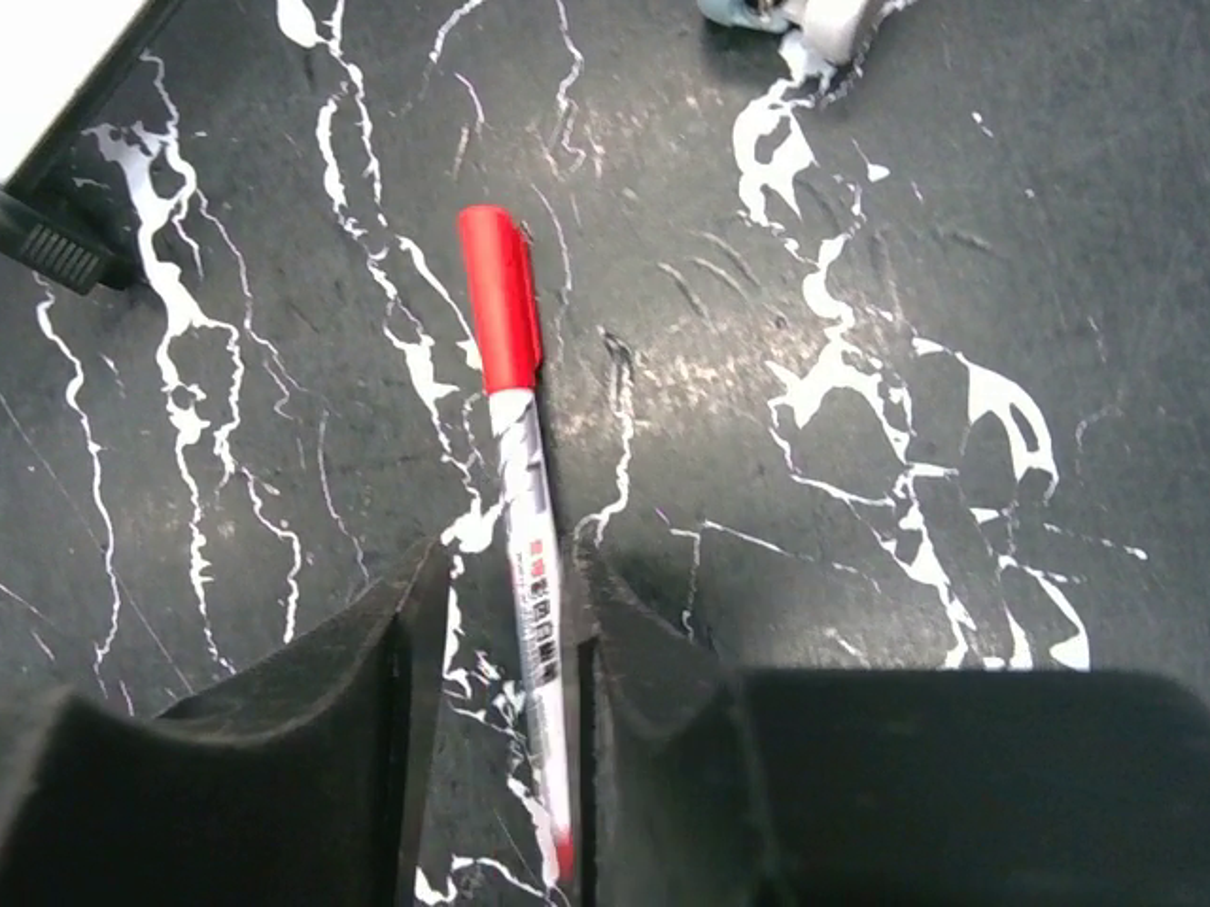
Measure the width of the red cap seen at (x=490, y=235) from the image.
0.014 m
